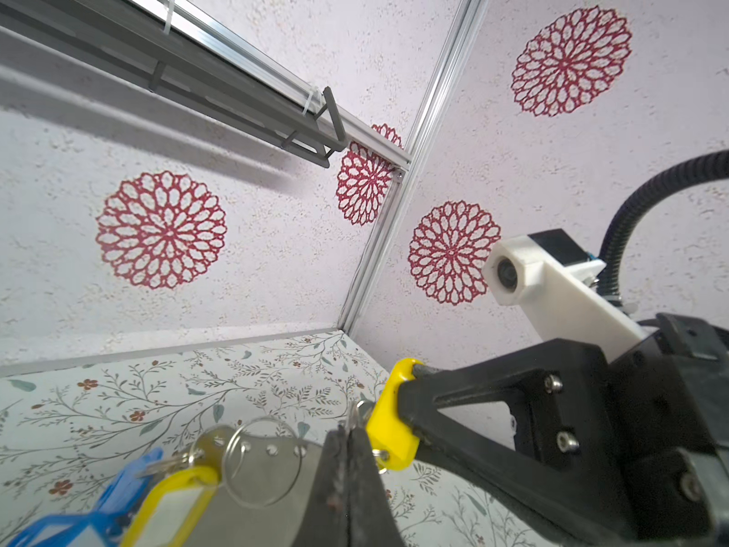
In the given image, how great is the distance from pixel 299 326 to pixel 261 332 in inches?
4.15

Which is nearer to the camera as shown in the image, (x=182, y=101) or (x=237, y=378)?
(x=182, y=101)

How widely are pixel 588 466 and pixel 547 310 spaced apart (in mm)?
83

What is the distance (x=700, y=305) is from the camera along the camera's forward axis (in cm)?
45.6

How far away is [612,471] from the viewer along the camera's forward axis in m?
0.111

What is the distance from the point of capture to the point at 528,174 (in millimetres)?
590

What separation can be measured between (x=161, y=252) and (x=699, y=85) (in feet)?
2.641

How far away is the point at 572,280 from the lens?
0.165 m

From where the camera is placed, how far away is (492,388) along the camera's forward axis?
14.1 centimetres

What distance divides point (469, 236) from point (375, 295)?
0.270m

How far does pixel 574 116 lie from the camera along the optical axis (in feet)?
1.805

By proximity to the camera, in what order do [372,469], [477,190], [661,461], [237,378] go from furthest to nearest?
[477,190], [237,378], [661,461], [372,469]

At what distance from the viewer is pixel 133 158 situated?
0.368 meters

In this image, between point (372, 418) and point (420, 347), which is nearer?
point (372, 418)

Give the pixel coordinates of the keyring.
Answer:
[268, 478]

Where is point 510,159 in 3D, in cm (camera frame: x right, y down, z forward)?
(28.1, -20.7, 61.1)

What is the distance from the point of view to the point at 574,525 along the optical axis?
0.106m

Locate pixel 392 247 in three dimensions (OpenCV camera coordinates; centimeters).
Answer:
(6.6, -6.2, 77.0)

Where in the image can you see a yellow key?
[171,497]
